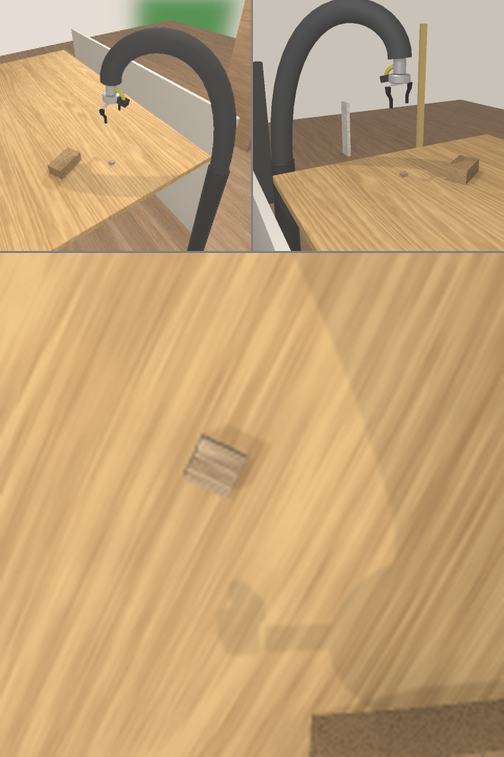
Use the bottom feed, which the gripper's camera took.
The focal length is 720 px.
How much is the distance from the block at pixel <213, 466> to the spot at <115, 271>?
3.9 inches
Distance from camera: which is greater, the spot at <115, 271> or the spot at <63, 682>?
the spot at <63, 682>
Please compute the straight-line distance between the spot at <63, 682> and the spot at <339, 568>.
6.0 inches
At what distance from the camera does the spot at <420, 260> appear?
12.5 inches
What depth does the camera see the block at pixel <213, 466> at?
12.6 inches
What depth would a depth sensor at the camera report for the spot at <339, 568>?
13.8 inches
